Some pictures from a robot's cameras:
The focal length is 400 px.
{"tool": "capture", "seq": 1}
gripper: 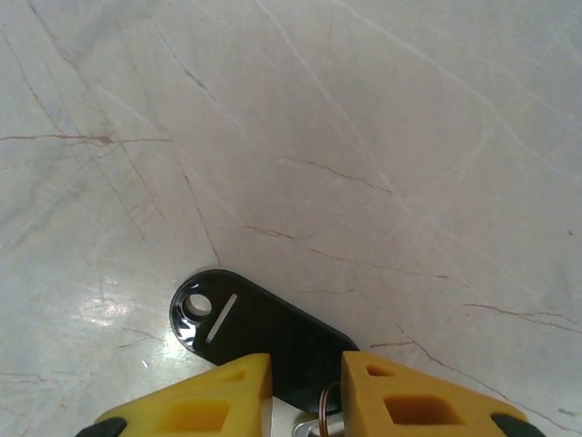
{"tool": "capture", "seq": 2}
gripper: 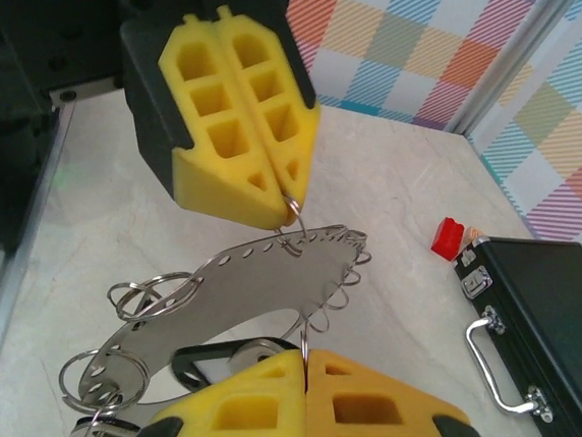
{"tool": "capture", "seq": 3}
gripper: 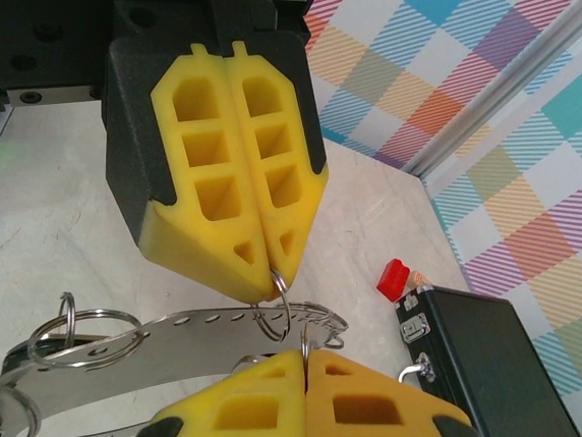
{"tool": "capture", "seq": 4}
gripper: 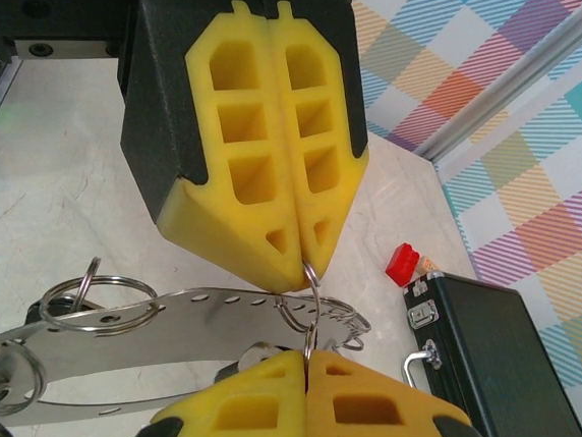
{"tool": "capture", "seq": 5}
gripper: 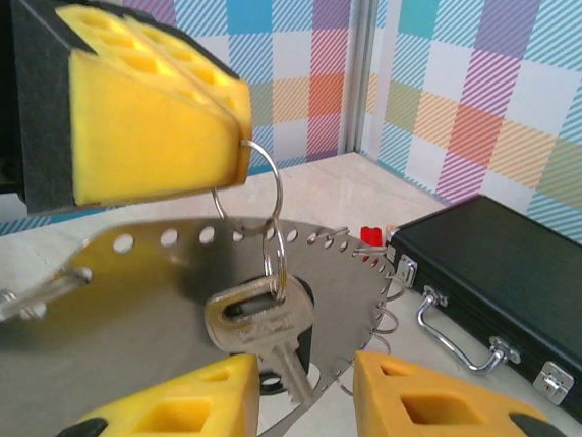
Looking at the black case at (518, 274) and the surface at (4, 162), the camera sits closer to the surface at (4, 162).
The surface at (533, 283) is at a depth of 441 millimeters.
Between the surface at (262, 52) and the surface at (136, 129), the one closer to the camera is the surface at (136, 129).
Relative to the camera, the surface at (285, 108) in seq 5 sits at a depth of 829 millimeters.
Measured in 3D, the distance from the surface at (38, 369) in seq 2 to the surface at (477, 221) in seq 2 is 603 millimeters.
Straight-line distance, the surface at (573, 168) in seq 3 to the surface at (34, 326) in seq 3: 755 millimeters.
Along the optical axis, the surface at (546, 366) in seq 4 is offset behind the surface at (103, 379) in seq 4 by 229 millimeters.
